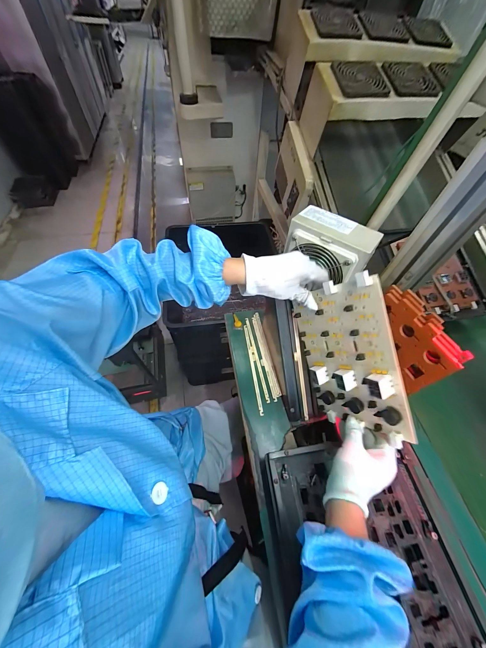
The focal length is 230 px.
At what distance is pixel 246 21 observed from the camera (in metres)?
0.869

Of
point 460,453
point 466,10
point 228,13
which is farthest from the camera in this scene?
point 466,10

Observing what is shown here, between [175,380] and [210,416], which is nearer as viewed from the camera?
[210,416]

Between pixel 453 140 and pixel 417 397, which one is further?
pixel 453 140

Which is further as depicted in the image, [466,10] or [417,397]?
[466,10]

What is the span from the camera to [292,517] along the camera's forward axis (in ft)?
1.098

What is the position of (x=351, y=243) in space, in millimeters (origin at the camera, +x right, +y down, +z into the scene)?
(180, -134, 387)

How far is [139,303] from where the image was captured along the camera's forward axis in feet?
1.281

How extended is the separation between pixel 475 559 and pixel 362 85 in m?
0.954

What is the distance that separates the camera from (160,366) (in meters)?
1.208

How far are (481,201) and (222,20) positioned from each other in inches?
45.40

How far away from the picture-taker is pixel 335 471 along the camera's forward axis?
0.289 m

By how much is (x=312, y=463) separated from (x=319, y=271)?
1.012ft

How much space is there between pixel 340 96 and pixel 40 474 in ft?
2.781

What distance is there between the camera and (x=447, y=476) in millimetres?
425

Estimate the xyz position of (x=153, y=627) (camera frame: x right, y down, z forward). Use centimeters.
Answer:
(-6.9, 23.6, 18.4)

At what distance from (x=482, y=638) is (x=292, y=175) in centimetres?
99.7

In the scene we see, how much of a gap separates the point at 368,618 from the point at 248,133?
5.935 ft

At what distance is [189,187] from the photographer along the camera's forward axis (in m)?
1.486

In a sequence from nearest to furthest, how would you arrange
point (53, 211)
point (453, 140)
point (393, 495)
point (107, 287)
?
point (107, 287) → point (393, 495) → point (453, 140) → point (53, 211)

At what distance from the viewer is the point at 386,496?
0.362 m

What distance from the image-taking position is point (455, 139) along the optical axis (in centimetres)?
71.4

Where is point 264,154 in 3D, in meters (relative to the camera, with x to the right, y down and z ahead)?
(0.115, -0.888, 1.223)
